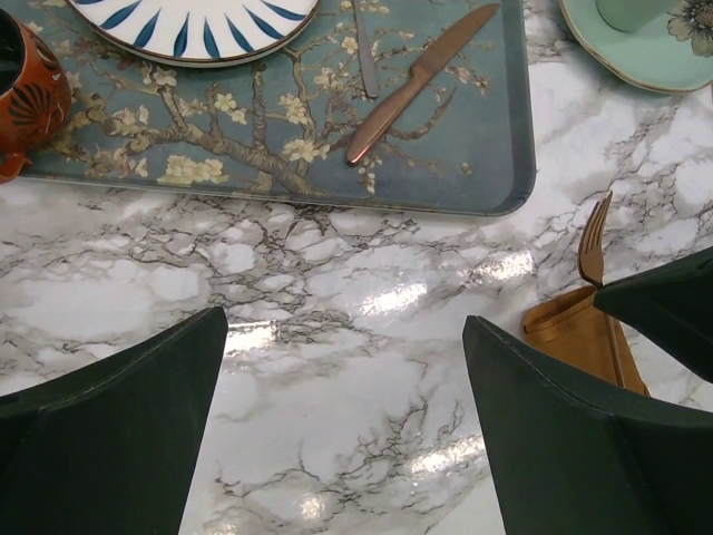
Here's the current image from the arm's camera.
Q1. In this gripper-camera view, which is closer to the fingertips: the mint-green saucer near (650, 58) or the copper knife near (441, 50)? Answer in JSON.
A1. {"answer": "copper knife"}

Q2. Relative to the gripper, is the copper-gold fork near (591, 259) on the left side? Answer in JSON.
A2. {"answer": false}

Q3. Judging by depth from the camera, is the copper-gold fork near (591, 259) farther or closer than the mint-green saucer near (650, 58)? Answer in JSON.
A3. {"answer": "closer"}

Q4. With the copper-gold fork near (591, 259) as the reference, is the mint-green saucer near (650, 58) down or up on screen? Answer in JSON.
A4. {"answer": "up"}

